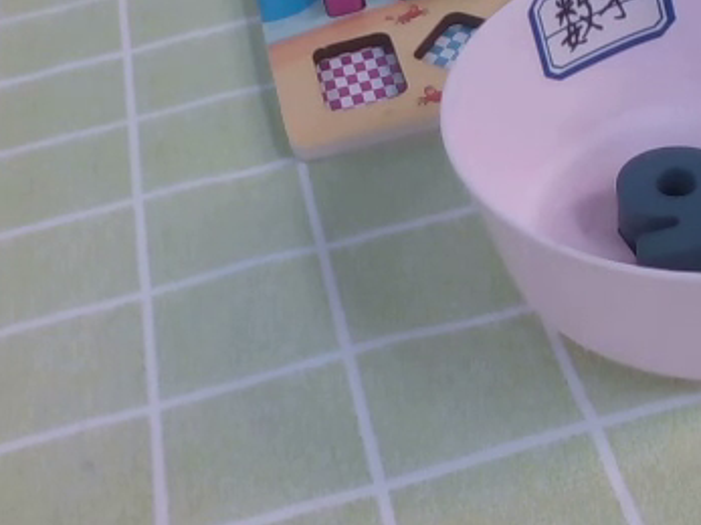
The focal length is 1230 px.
### Where along the depth axis is the surface at [233, 291], counting from the camera?
(1) 14.2 inches (2) 2.0 inches (3) 3.9 inches (4) 7.4 inches
1

### Report the depth value at the surface at [217, 235].
(1) 4.9 inches (2) 8.6 inches (3) 26.4 inches (4) 15.0 inches
4

### Report the point-to-point distance between the surface at [289, 81] and the surface at [91, 313].
(1) 4.2 inches (2) 2.0 inches (3) 0.4 inches (4) 0.9 inches
1

### From where this photo was taken, how far away is the surface at [91, 313]?
(1) 31.6 inches (2) 68.8 inches (3) 14.5 inches
3

### What's the straight distance from the surface at [217, 235] over to the surface at [675, 453]?
(1) 6.3 inches (2) 1.3 inches (3) 3.7 inches (4) 2.2 inches
1

### Find the distance between the surface at [172, 213] and the camera.
(1) 6.2 inches (2) 9.8 inches (3) 15.5 inches
3

